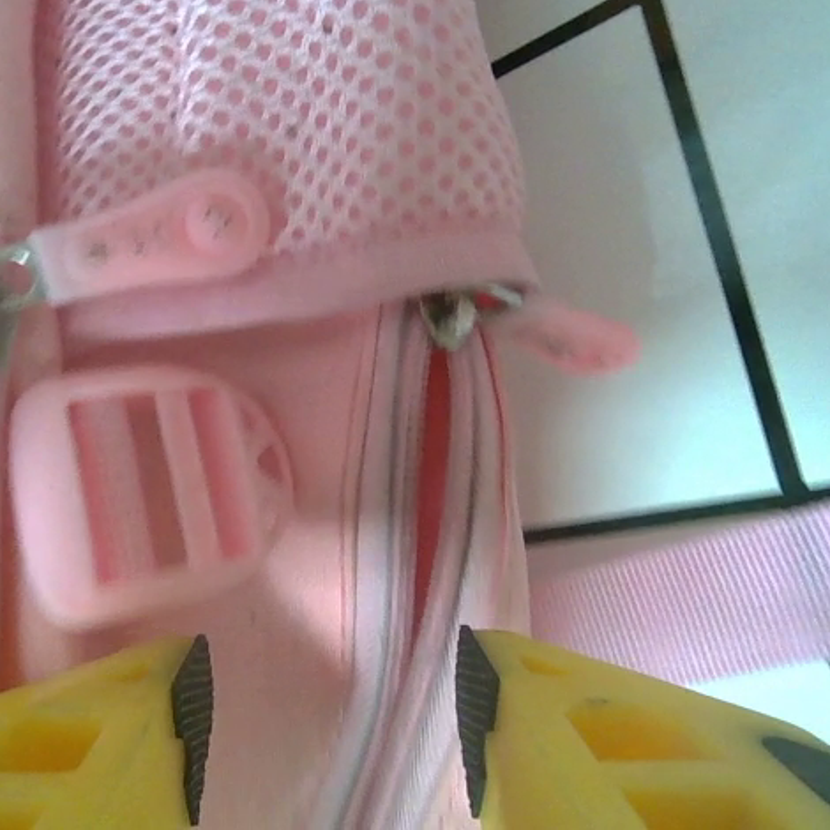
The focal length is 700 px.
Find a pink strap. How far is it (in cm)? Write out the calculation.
Pixel: (783, 590)
Endpoints: (702, 537), (734, 673)
Apparent size = √((734 - 702)² + (673 - 537)²) = 140 px
Actual size ≈ 2.6 cm
Depth = focal length × actual size / apparent size = 700 × 2.6 / 140 = 13.0 cm
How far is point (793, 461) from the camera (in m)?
0.124
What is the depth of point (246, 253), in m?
0.099
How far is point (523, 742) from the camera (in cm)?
6.4
